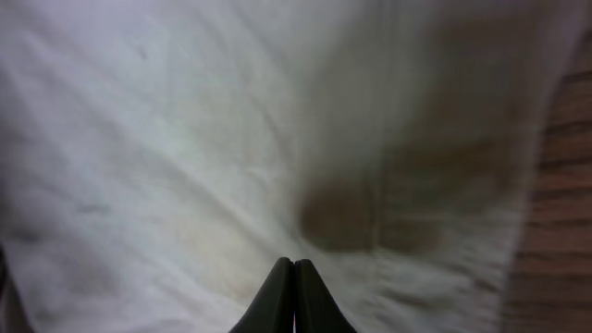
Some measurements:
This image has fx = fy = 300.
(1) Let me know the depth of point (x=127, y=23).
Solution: It's 0.112 m away.
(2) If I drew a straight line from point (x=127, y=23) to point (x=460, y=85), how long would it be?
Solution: I'd say 0.117 m.
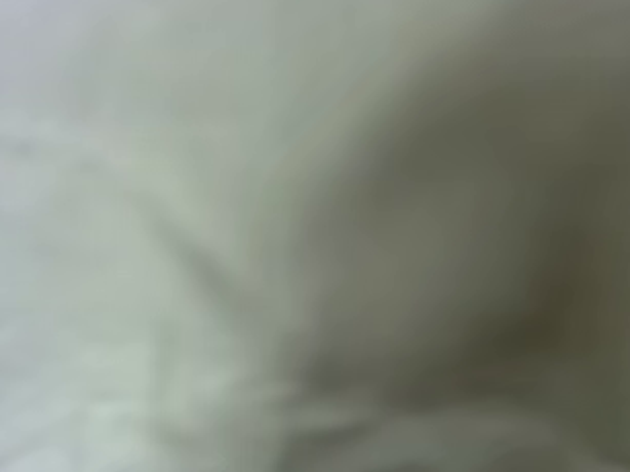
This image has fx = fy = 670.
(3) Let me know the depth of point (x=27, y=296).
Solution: It's 0.137 m away.
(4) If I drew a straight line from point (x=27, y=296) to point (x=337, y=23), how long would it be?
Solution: I'd say 0.080 m.
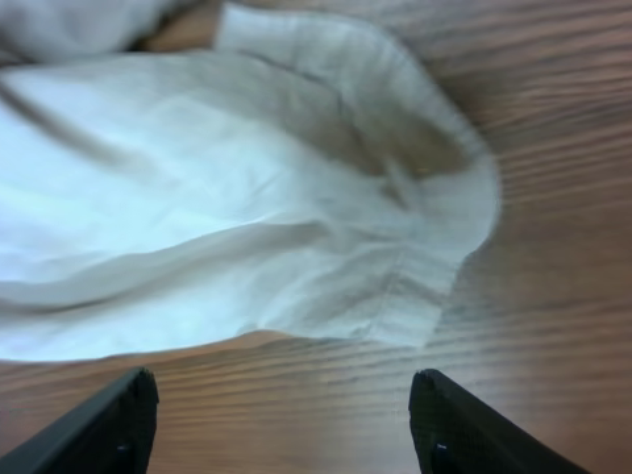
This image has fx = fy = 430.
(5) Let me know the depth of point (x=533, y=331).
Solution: It's 0.222 m away.
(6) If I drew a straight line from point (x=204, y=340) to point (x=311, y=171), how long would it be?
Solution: I'd say 0.110 m.
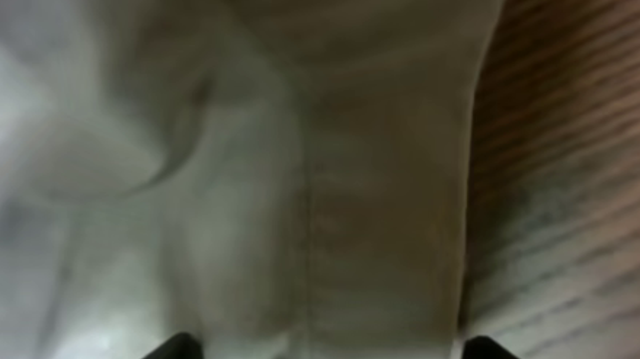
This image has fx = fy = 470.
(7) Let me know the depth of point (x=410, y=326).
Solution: It's 0.100 m away.
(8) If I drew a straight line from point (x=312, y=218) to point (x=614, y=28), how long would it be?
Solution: I'd say 0.062 m.
